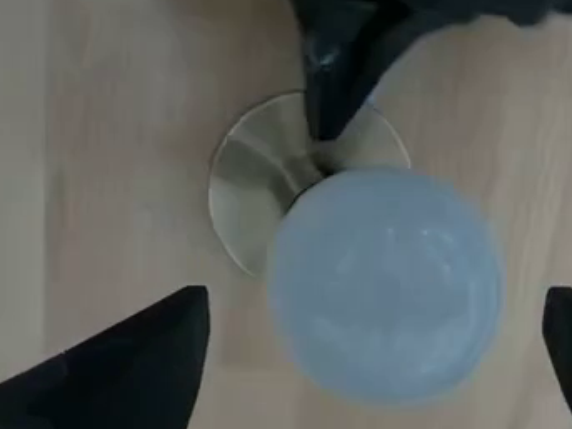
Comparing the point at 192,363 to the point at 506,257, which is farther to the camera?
the point at 506,257

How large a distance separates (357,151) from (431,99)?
0.04 meters

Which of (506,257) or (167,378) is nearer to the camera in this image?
(167,378)

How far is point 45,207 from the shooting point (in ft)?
0.85

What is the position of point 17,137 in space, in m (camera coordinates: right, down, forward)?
(-0.119, -0.034, 0.250)

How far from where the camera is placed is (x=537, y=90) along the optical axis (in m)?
0.26

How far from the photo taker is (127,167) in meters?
0.26

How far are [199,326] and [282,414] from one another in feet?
0.70

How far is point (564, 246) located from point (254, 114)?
7.18 inches

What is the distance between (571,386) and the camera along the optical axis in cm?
9.3

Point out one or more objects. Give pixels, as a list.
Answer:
- bulb (382,284)

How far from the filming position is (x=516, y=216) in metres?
0.28

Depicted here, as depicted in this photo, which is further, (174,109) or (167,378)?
(174,109)

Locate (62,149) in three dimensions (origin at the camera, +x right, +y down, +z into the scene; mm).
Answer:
(-101, -30, 253)

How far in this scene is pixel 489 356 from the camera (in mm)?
301

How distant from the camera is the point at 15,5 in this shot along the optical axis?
23.6 cm

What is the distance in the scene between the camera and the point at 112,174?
257 millimetres

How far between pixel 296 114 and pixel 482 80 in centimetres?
9.4
